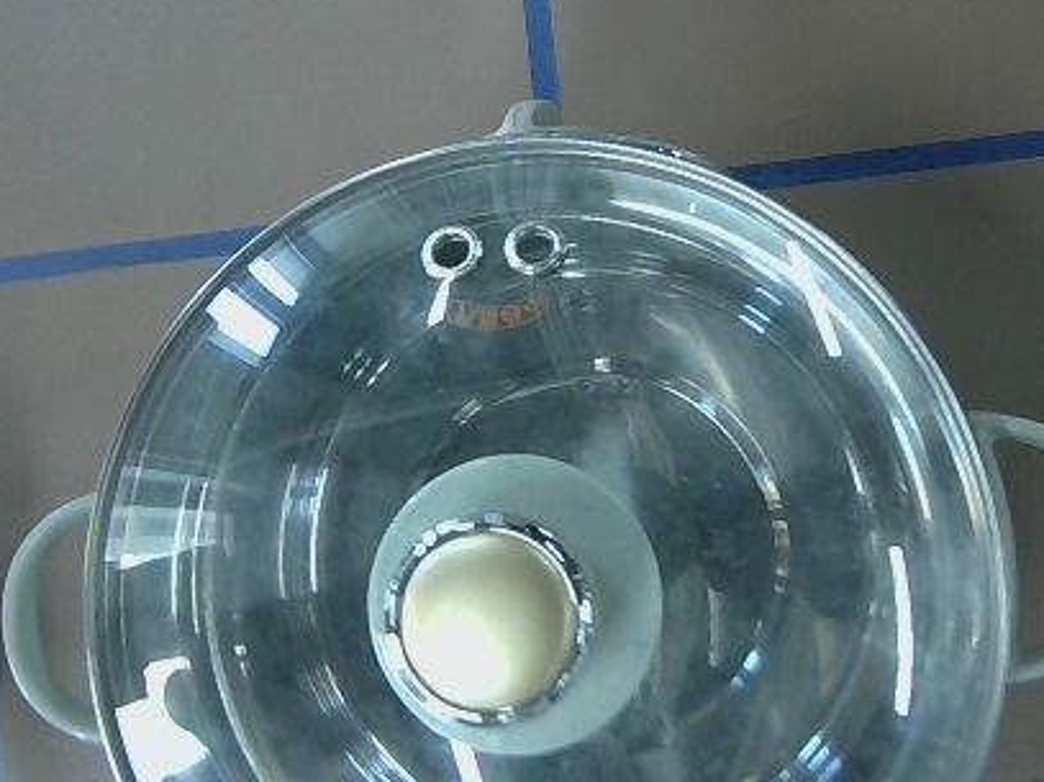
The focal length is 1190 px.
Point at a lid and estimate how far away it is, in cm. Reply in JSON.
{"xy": [542, 493], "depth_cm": 27.1}
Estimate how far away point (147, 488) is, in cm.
31.8
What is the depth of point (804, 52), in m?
0.450
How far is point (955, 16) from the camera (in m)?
0.447
